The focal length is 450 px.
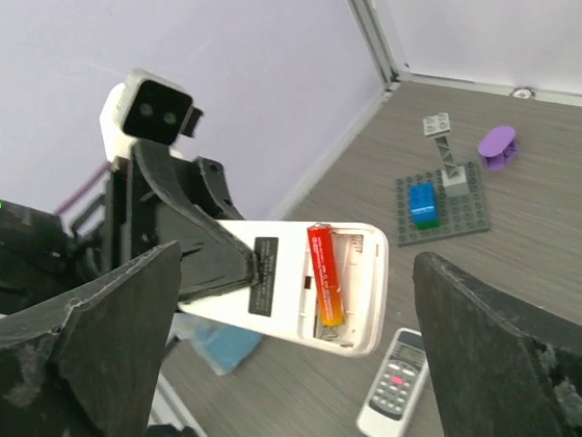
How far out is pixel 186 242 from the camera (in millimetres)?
244

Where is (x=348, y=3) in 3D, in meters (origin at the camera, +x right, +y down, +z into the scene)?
(0.109, -0.407, 0.836)

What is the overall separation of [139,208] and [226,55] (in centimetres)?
52.7

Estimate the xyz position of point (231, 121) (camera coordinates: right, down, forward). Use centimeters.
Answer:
(-10.2, -16.7, 76.9)

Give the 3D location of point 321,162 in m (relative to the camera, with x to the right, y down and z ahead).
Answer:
(0.060, -0.108, 0.867)

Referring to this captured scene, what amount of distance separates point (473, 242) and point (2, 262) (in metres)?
0.537

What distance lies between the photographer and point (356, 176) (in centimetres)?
79.2

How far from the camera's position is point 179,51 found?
67.3cm

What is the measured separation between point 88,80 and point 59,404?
621mm

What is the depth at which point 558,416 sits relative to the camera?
67 mm

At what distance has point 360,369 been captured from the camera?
57.7 cm

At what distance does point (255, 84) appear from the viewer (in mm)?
773

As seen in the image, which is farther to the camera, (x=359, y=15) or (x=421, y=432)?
(x=359, y=15)

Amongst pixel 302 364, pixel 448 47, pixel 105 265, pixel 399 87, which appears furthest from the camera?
pixel 399 87

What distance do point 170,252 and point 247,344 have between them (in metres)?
0.543

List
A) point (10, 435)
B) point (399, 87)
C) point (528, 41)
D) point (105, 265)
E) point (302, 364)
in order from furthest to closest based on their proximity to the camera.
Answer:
point (399, 87), point (528, 41), point (302, 364), point (105, 265), point (10, 435)

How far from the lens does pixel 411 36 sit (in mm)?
843

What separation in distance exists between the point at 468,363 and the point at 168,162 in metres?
0.220

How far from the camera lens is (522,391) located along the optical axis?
0.256 ft

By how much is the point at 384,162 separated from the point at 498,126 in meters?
0.192

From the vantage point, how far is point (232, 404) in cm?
63.9

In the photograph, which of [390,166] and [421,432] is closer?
[421,432]

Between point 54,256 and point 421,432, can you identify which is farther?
point 421,432
